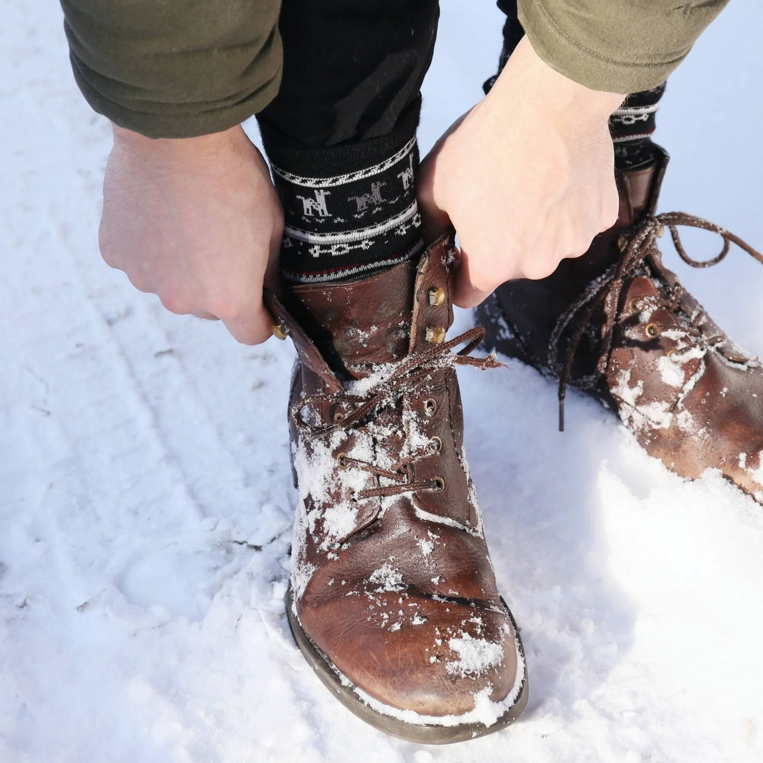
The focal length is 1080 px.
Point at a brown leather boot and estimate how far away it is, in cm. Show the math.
Location: (393, 509)
Edge pixels: (358, 280), (427, 741)
Size in pixels = √((427 - 358)² + (741 - 280)²) = 466 px
Actual size ≈ 25.0 cm
Depth = focal length · actual size / size in pixels = 1080 · 25.0 / 466 = 57.9 cm
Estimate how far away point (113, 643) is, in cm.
61.1
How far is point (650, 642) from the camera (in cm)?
60.8
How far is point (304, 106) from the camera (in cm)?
53.6
